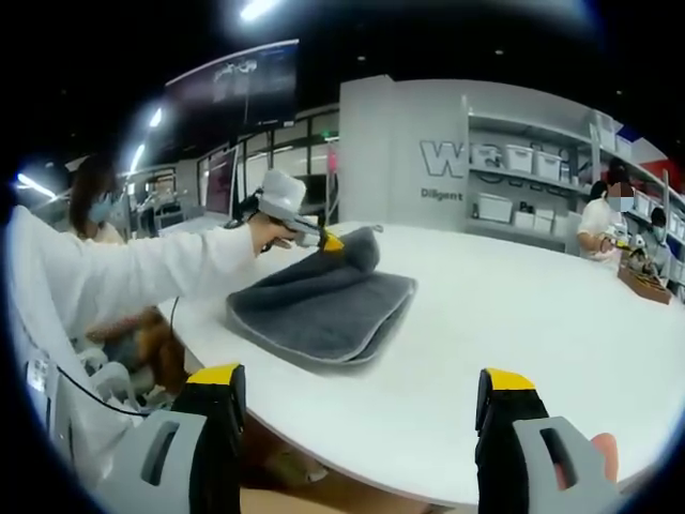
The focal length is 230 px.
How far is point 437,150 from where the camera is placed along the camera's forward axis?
95.10 inches

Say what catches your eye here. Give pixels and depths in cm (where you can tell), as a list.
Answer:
- white table (503, 321): 35.0 cm
- folded dark grey towel (321, 302): 41.4 cm
- person (91, 209)

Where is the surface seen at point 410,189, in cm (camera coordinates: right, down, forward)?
(71.0, -100.1, 271.8)

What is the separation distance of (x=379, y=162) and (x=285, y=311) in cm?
273.2

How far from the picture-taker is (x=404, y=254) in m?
0.741

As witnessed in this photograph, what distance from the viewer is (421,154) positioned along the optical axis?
2.518 m

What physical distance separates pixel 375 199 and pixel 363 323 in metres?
2.694

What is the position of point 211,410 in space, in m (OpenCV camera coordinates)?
(-0.056, 0.056, 0.062)

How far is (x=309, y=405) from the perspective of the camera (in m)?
0.214

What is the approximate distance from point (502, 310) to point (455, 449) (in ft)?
1.079

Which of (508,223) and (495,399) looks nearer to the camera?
(495,399)

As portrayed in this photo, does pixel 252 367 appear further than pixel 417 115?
No

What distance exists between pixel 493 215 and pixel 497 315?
216.3 centimetres

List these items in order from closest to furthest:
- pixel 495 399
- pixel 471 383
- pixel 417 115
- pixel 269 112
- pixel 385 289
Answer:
pixel 495 399 < pixel 471 383 < pixel 385 289 < pixel 269 112 < pixel 417 115

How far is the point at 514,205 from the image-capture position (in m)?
2.168

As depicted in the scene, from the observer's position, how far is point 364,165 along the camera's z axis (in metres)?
2.754

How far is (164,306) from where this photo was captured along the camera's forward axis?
378mm

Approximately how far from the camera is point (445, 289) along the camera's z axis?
1.602 ft
